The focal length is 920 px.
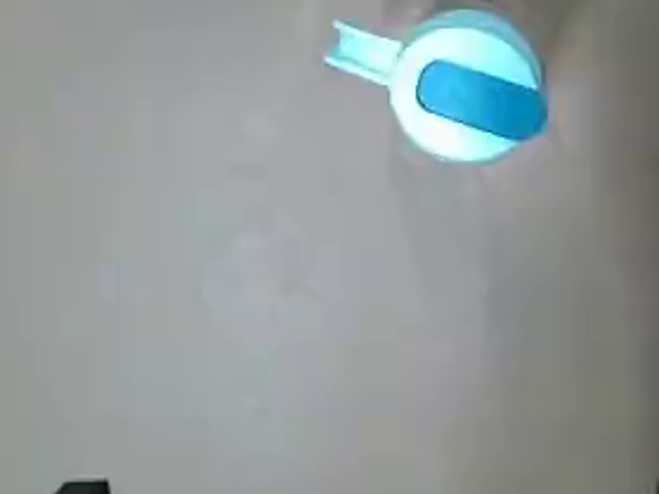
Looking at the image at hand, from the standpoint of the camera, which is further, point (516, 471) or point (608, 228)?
point (516, 471)

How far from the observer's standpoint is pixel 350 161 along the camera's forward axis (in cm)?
57.6

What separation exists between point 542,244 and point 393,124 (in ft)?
0.395

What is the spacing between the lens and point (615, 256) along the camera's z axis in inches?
22.21

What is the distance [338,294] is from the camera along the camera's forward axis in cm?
59.7

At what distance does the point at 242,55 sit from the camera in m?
0.570

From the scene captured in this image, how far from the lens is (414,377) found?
60.3 cm

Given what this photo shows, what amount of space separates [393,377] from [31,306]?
0.242m

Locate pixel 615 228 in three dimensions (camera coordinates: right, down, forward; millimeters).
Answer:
(179, -12, 560)

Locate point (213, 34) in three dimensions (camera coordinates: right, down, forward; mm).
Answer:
(-70, -131, 570)

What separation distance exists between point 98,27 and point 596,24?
1.003ft

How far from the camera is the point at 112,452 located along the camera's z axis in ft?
2.126

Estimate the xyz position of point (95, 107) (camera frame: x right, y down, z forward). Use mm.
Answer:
(-145, -88, 592)

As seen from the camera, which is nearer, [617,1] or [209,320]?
[617,1]

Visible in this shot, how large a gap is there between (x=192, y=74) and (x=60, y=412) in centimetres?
24.8

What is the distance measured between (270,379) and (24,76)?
0.812 feet

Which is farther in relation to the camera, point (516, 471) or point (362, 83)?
point (516, 471)

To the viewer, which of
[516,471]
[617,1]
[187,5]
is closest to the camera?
[617,1]

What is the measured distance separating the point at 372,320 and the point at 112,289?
0.171 metres

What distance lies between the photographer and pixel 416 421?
2.002 ft

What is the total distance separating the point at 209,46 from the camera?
57.2 centimetres

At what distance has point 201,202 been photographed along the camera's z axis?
596mm

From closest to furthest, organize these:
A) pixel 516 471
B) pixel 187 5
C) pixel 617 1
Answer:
pixel 617 1, pixel 187 5, pixel 516 471
